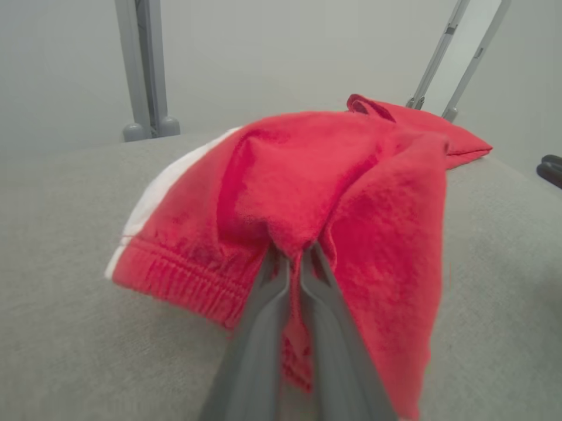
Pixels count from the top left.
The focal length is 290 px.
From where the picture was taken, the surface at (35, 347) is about 5.7 inches away.
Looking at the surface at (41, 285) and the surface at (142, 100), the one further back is the surface at (142, 100).
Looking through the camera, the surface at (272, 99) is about 30.1 inches away.
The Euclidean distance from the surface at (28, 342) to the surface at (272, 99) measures 28.4 inches.
